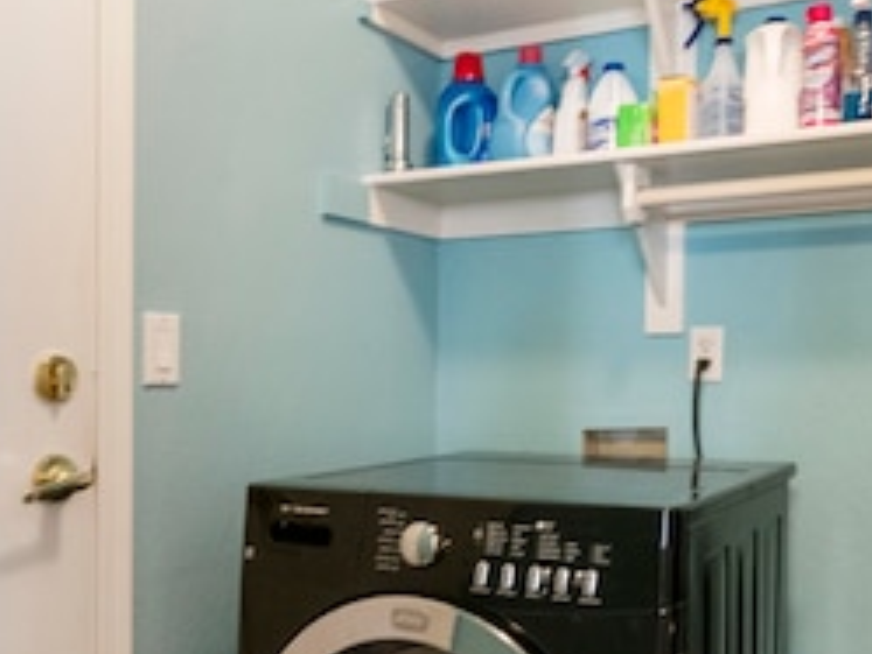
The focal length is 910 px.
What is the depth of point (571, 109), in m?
1.810
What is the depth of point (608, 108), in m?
1.812
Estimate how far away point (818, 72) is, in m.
1.545
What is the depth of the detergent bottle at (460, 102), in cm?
189.5
